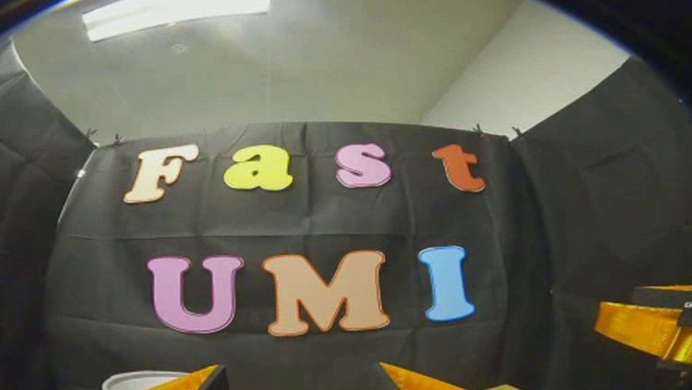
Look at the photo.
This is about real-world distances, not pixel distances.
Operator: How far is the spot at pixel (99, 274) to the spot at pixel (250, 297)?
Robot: 23.2 in
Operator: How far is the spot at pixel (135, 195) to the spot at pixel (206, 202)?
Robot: 12.8 in
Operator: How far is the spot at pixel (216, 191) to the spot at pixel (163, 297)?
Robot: 18.9 in
